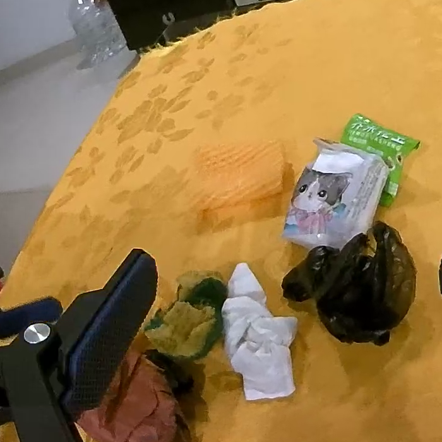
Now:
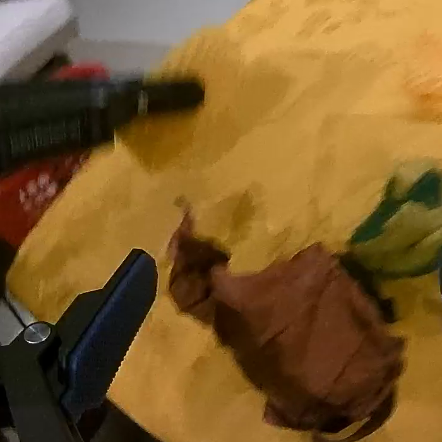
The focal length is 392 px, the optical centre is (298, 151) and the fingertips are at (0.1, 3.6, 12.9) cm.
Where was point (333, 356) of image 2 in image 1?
[132, 418]
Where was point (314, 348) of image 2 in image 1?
[120, 415]
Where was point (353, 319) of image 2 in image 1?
[150, 391]
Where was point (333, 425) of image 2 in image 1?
out of view
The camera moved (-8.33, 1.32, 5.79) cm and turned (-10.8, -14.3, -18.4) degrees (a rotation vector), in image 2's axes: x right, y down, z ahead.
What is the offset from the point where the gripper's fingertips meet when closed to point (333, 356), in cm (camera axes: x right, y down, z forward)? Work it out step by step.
In image 1: (132, 418)
Lens distortion: too large to triangulate
Depth ≈ 11.9 cm
Right of the camera ≈ 1.2 cm
Down from the camera ≈ 6.9 cm
From the fingertips = (right, down, depth) - fingertips = (1.2, 6.9, 11.9) - (0.1, 3.6, 12.9) = (1.1, 3.3, -1.0) cm
Is that point where the fingertips would close? no
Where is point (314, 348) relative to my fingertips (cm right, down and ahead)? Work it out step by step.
In image 1: (120, 415)
Lens distortion: too large to triangulate
Depth ≈ 12.2 cm
Right of the camera ≈ 0.6 cm
Down from the camera ≈ 6.8 cm
From the fingertips = (right, down, depth) - fingertips = (0.6, 6.8, 12.2) - (0.1, 3.6, 12.9) = (0.5, 3.2, -0.7) cm
Is that point where the fingertips would close? no
